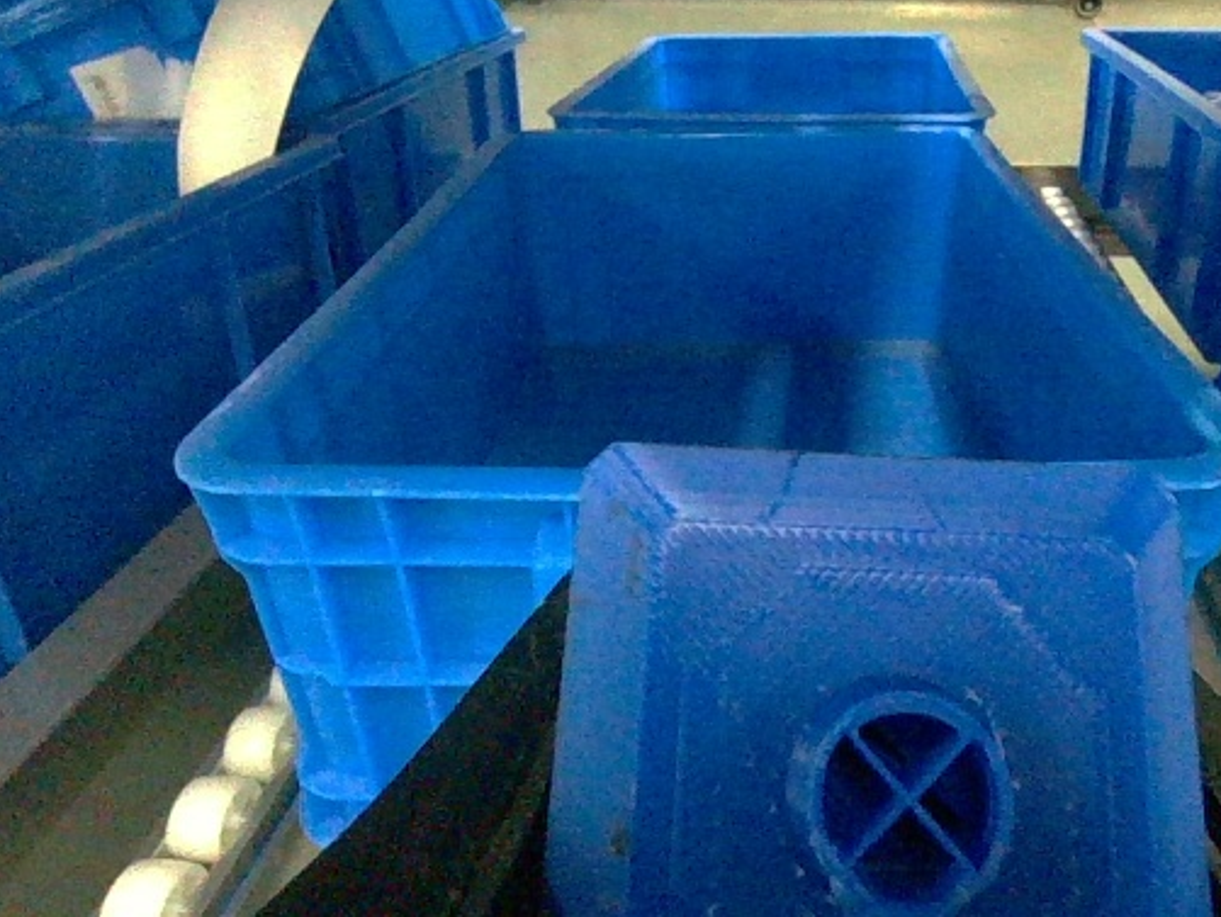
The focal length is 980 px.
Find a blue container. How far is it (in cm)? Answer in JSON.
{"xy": [538, 368], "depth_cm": 67.9}
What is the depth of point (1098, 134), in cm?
100.7
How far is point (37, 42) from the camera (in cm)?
71.9
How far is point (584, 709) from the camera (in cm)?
6.5
